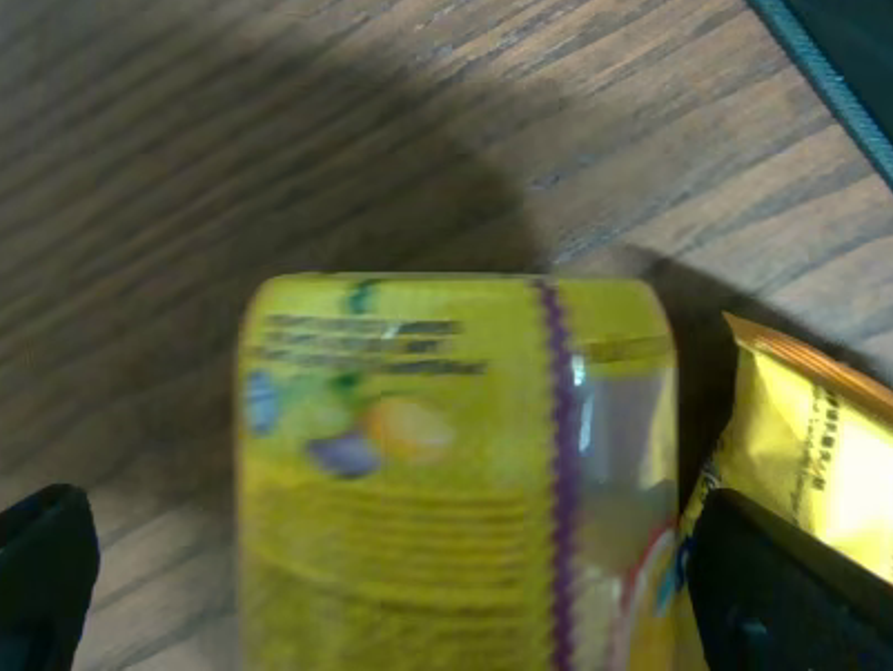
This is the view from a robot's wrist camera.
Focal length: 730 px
How do I reposition the tool tip sideways and up or down so it's aimed at the yellow packet at x=882, y=478, in cm? Just the number. Use signs: + is left and up.
=> (-6.4, +0.8)
